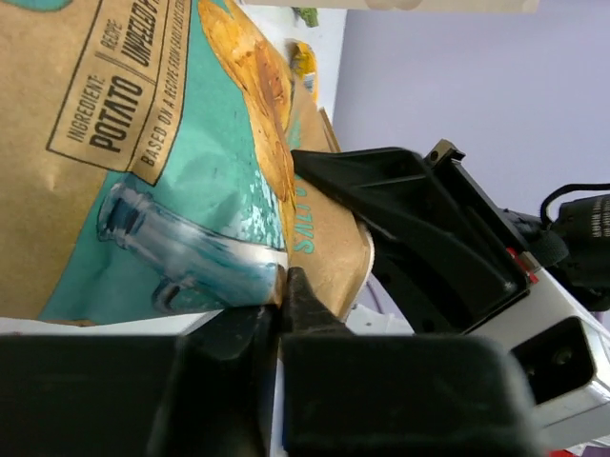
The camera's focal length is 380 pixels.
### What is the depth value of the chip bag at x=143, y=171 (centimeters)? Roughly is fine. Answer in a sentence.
The chip bag at x=143, y=171 lies at roughly 8 cm from the camera.

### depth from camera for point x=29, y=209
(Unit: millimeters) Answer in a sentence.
Along the camera's viewing axis, point x=29, y=209 is 74 mm out.

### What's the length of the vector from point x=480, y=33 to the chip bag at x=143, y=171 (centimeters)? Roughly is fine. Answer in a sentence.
The segment joining point x=480, y=33 and the chip bag at x=143, y=171 has a length of 78 cm.

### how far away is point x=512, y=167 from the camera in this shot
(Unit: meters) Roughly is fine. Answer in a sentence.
The range from the camera to point x=512, y=167 is 0.72 m.

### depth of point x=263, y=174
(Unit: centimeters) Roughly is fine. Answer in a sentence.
The camera is separated from point x=263, y=174 by 11 cm.

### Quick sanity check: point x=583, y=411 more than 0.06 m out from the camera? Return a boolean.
true

